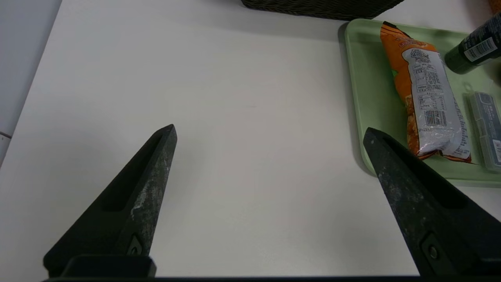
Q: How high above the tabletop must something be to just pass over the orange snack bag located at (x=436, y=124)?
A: 0.059m
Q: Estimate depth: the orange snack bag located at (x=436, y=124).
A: 0.310m
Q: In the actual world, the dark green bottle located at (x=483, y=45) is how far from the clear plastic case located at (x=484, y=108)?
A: 0.092m
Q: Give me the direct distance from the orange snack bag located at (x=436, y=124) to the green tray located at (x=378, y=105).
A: 0.081m
